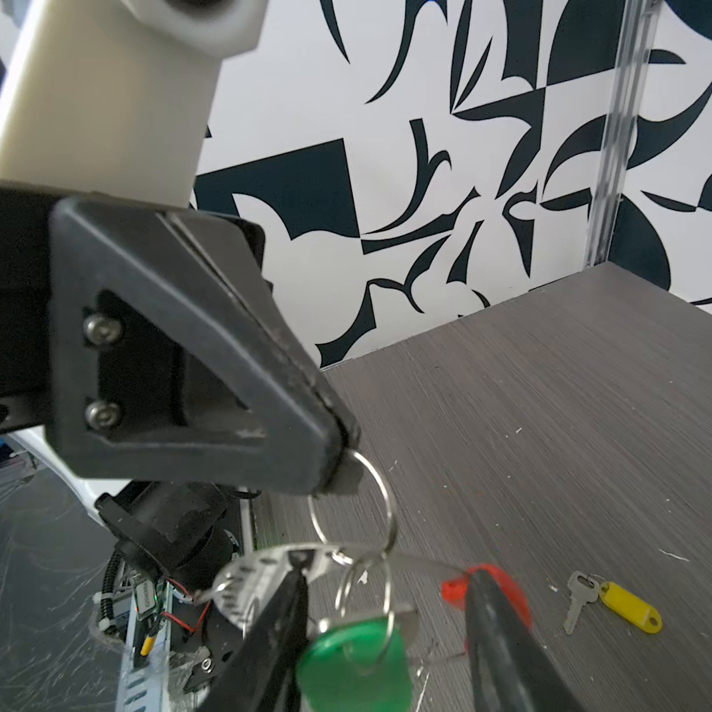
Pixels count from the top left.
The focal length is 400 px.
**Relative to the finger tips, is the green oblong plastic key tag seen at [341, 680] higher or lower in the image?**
Lower.

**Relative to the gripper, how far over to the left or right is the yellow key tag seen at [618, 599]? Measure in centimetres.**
20.3 centimetres right.

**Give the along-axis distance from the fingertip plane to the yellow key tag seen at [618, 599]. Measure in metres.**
0.158 metres.

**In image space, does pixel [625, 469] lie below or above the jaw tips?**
Above.

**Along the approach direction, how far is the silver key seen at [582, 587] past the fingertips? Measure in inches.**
6.8 inches.

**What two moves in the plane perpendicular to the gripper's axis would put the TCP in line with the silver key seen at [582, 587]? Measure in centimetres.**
18.0 centimetres right, 24.7 centimetres down.

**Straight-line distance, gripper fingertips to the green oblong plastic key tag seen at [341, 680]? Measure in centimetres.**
1.9 centimetres.

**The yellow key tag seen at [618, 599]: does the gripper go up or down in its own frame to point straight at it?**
Down.

